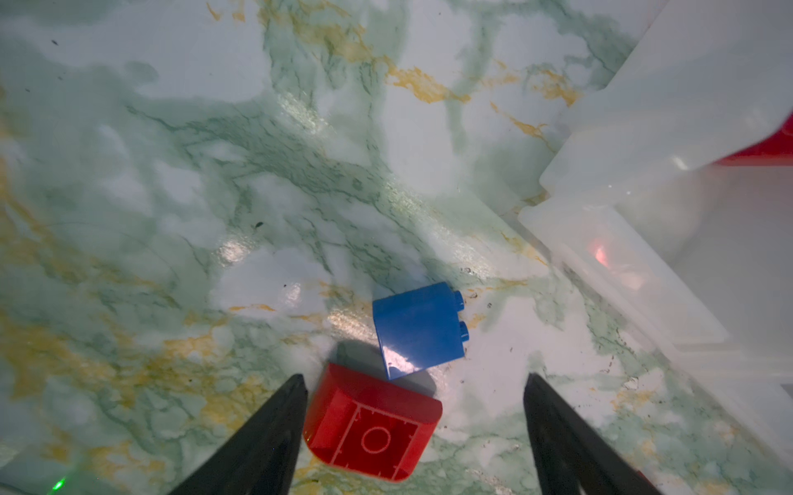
> Judging by the image, how wide do you think the blue lego at pixel (418,332) is? Answer in cm. Tell me briefly.
Looks like 3.9 centimetres.
> What's the camera depth reading for the rounded red lego at pixel (372,432)? Answer in cm. Tell me briefly.
Somewhere near 12.8 centimetres.
> What's the as-the-crow-flies distance from the rounded red lego at pixel (372,432) to the blue lego at pixel (418,332)? Answer in cm. Tell me briefly.
4.8 centimetres or so.
